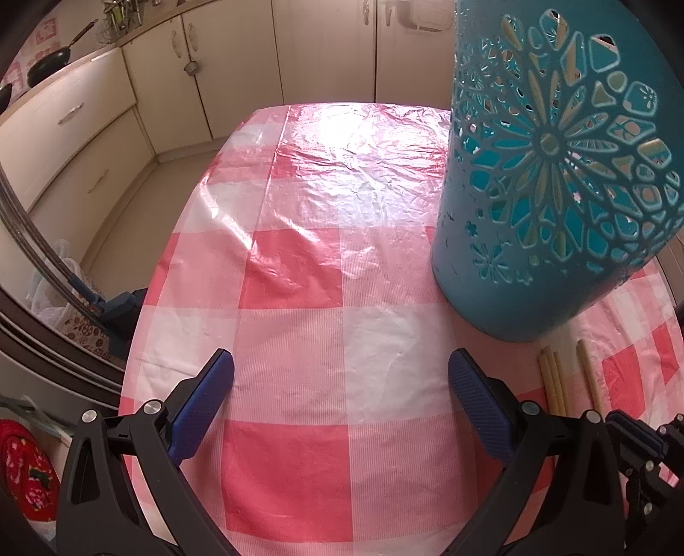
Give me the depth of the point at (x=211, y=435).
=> About 9.2 cm
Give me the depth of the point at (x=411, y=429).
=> About 9.6 cm
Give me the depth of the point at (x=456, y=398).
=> About 10.2 cm
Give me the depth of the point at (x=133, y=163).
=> About 87.0 cm
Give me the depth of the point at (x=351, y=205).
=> About 17.3 cm
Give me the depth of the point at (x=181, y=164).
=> About 103.1 cm
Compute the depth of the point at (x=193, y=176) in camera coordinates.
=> About 96.5 cm
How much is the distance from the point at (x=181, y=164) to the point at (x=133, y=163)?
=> About 26.2 cm
